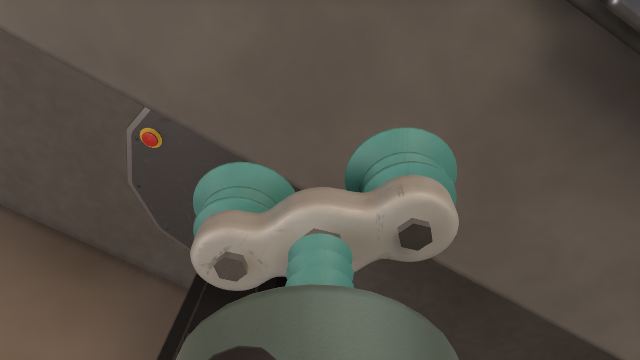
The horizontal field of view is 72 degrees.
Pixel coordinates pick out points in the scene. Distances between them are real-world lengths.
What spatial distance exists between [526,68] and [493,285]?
142 mm

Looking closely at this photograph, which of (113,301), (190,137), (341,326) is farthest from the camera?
(113,301)

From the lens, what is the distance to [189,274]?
158.0cm

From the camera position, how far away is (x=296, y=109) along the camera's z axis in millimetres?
217

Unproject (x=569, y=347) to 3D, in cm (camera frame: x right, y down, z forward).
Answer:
(86.6, 58.1, 153.0)

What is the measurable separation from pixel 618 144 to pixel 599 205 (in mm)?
37

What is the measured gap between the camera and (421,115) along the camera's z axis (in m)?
0.21

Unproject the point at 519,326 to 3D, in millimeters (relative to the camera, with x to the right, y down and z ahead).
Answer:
(678, 498, 1499)

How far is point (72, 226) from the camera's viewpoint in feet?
4.95

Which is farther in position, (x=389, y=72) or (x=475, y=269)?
(x=475, y=269)

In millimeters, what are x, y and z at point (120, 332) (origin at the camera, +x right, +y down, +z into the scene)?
(-640, 489, 1415)

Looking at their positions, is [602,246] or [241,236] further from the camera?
[602,246]

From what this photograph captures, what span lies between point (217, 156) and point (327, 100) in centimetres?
73.3

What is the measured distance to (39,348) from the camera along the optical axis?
4.180 feet

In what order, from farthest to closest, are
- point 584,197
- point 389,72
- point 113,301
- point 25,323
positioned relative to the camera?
point 113,301 > point 25,323 > point 584,197 > point 389,72

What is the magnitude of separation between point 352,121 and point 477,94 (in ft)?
0.19

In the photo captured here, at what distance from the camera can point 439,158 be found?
12.3cm

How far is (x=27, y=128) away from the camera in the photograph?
127.2 cm

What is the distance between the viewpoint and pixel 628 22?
15.6cm

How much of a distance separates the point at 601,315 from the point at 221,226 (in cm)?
26.9

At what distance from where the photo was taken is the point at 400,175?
0.370 feet

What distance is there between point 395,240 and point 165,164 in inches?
35.64
